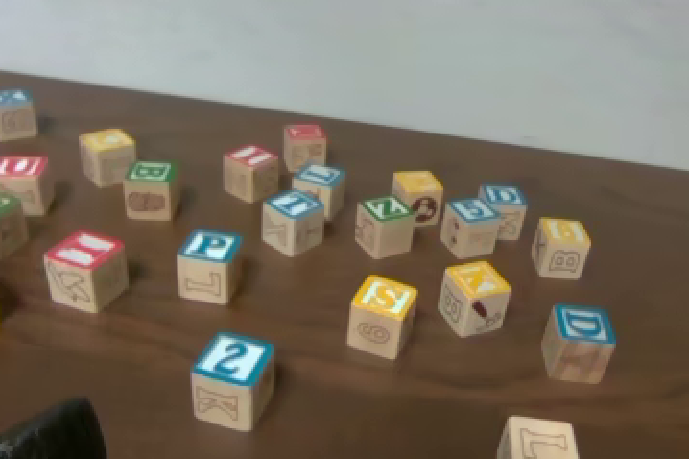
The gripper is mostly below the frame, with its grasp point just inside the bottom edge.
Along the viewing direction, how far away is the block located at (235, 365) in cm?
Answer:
28.3 centimeters.
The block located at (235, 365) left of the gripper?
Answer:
Yes.
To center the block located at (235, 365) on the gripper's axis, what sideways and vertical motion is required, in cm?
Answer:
Left: 8.1 centimeters / down: 10.4 centimeters.
